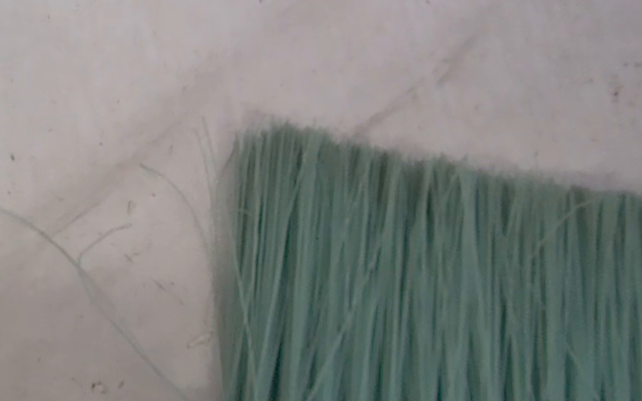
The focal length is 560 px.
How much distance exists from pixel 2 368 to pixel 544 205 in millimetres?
131

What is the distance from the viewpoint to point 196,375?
0.372 ft

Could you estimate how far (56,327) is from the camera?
0.105m

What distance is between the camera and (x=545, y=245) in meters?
0.158

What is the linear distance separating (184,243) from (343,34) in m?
0.068

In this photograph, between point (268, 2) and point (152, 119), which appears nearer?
point (152, 119)

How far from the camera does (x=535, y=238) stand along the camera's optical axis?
0.158 m

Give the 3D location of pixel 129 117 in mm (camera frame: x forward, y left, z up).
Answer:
(128, 43, 18)

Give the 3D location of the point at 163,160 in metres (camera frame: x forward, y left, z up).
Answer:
(0.128, 0.035, 0.009)

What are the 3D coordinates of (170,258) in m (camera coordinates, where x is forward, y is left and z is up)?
(0.120, 0.032, -0.011)

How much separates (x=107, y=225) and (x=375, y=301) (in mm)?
61

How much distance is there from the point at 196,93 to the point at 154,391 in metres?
0.066

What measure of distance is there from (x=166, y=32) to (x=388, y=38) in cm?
5.7

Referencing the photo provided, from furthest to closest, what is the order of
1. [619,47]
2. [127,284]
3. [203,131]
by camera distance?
[619,47]
[203,131]
[127,284]

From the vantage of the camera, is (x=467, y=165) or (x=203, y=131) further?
(x=467, y=165)

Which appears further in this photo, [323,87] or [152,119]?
[323,87]

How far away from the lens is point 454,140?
0.160 m

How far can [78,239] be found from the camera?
113 mm

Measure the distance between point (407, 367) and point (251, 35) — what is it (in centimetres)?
8.2

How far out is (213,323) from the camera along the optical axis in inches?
4.68

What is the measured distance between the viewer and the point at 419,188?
0.151 meters

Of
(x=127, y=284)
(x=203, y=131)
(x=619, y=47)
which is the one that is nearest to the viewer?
(x=127, y=284)

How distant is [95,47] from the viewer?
131mm
